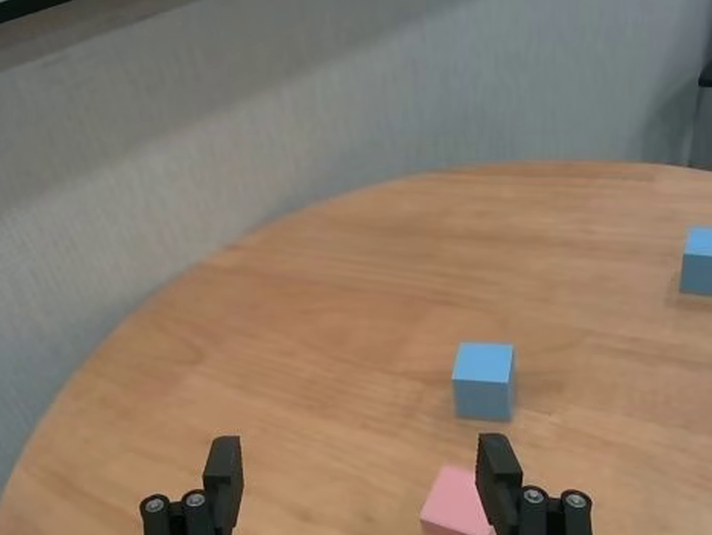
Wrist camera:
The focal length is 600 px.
Please estimate how far point [567, 309] lies from the pink cube at [460, 514].
18.6 cm
Need to know the nearer one: point [200, 430] or the pink cube at [460, 514].
the pink cube at [460, 514]
How far is point [605, 511] located from point [200, 430]?
23.1 cm
Which one is more in the foreground, point [605, 511] or point [654, 94]?
point [605, 511]
